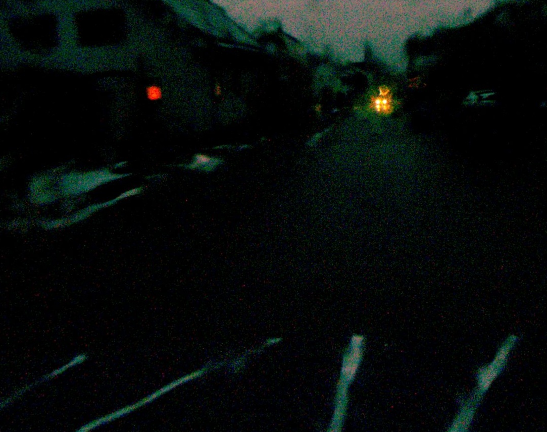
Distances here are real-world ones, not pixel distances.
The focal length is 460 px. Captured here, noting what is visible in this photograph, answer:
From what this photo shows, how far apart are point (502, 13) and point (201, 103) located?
127 feet

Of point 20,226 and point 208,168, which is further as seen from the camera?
point 208,168

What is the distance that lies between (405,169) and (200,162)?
530cm

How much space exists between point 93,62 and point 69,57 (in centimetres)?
94

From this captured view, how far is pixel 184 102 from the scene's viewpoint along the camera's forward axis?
61.2 ft

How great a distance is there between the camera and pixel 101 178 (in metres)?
8.59

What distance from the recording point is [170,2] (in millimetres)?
18978

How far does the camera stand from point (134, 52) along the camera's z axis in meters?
18.4

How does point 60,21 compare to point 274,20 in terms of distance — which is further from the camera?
point 274,20

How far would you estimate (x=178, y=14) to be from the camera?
698 inches

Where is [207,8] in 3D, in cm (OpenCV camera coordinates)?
(-401, -1192, 2599)

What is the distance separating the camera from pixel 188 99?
18.6 metres

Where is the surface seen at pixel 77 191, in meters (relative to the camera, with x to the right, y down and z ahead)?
(-2.92, -0.44, 7.74)

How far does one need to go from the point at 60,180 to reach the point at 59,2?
46.6 ft

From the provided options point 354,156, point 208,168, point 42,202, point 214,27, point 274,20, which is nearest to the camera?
point 42,202

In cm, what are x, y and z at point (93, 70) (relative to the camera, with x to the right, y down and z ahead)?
(-710, -577, 1896)

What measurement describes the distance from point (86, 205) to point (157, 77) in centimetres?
1250

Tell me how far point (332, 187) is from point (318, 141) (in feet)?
32.7

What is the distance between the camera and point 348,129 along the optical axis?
87.4ft

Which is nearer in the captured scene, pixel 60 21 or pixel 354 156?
pixel 354 156

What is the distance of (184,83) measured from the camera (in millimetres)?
18430

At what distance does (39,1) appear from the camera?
1852cm

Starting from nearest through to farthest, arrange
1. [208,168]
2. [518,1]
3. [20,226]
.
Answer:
[20,226]
[208,168]
[518,1]
